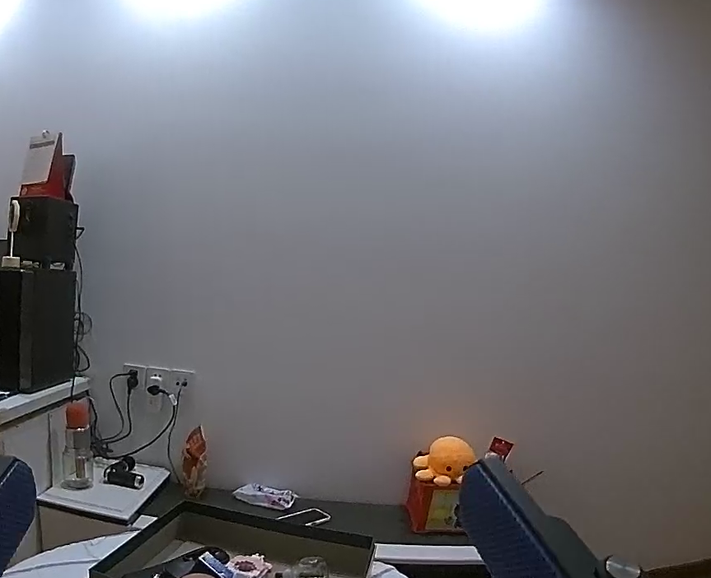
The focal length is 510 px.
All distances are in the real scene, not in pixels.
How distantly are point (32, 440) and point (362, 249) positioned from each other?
1.138 m

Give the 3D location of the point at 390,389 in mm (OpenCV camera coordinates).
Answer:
(117, 312, 1588)

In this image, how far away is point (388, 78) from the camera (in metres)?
1.611

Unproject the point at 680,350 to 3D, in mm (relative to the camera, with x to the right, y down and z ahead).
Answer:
(1264, 203, 1650)

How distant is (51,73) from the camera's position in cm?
155.0

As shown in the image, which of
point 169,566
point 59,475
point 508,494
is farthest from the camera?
point 59,475

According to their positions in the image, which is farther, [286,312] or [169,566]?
[286,312]

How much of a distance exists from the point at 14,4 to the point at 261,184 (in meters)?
1.409

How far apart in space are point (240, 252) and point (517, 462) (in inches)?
45.70

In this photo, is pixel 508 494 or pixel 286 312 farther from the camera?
pixel 286 312

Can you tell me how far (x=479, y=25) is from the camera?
5.375ft

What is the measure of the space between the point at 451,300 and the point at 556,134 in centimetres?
70.9

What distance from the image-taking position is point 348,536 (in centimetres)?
61.1

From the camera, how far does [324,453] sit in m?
1.573

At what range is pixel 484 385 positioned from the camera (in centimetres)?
160.5

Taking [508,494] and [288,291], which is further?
[288,291]

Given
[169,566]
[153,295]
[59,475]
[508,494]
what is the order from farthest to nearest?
[153,295] → [59,475] → [169,566] → [508,494]

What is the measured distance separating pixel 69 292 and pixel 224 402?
614 millimetres

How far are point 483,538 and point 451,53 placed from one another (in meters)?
1.784

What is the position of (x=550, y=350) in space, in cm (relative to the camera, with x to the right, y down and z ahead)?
(66.6, 19.3, 162.0)

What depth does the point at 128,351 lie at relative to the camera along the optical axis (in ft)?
5.066

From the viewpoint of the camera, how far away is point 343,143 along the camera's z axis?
1.596 meters

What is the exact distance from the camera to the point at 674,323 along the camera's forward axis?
1650 millimetres
